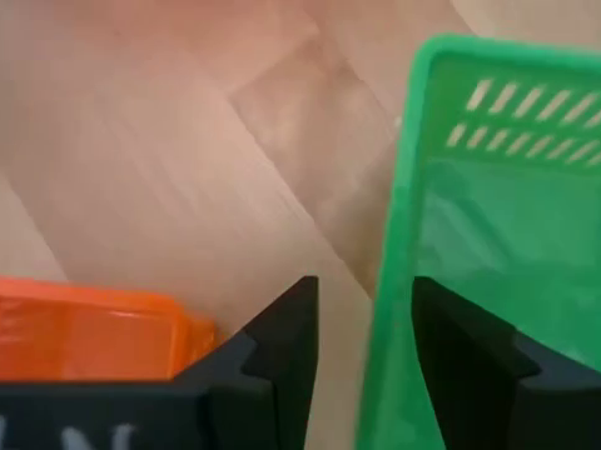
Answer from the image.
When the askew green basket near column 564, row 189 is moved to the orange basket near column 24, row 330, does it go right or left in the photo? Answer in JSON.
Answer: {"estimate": "left"}
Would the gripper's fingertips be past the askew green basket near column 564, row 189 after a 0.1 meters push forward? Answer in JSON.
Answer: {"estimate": true}
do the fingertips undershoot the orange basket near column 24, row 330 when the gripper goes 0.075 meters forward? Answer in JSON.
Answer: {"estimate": false}
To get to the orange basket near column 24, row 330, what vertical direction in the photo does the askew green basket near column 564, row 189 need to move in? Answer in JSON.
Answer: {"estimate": "down"}
